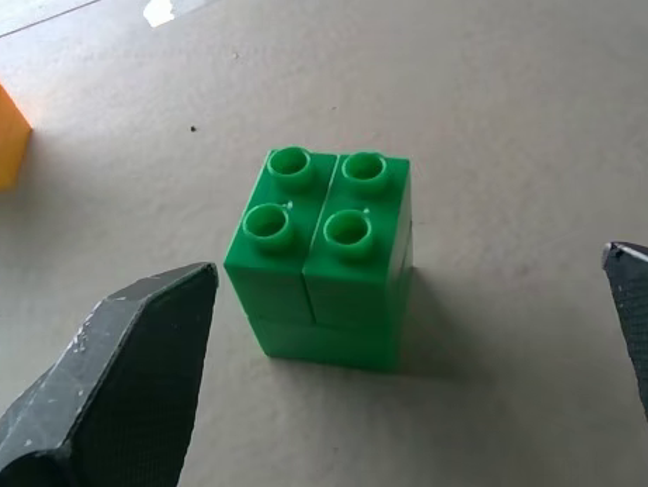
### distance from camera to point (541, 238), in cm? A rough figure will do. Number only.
14

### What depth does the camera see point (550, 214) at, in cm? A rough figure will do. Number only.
15

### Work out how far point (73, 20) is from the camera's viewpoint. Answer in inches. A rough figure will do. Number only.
10

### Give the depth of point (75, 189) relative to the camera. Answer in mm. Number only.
177

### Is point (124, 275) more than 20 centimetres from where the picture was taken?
no

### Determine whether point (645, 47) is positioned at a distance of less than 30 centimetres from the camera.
yes

